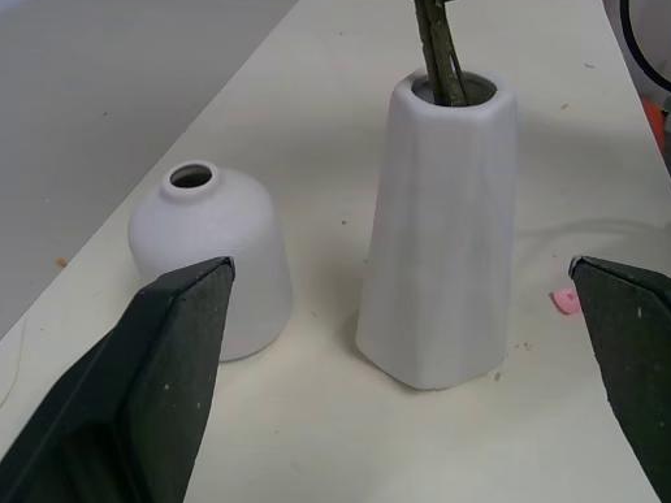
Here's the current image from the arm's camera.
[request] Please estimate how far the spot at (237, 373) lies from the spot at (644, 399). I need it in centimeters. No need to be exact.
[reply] 22
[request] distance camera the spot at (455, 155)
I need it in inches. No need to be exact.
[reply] 7
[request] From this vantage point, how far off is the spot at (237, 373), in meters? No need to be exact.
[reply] 0.27
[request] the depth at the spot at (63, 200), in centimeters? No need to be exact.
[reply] 37
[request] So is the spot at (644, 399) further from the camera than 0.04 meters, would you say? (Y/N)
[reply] Y
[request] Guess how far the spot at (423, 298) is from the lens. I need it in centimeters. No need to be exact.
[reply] 22
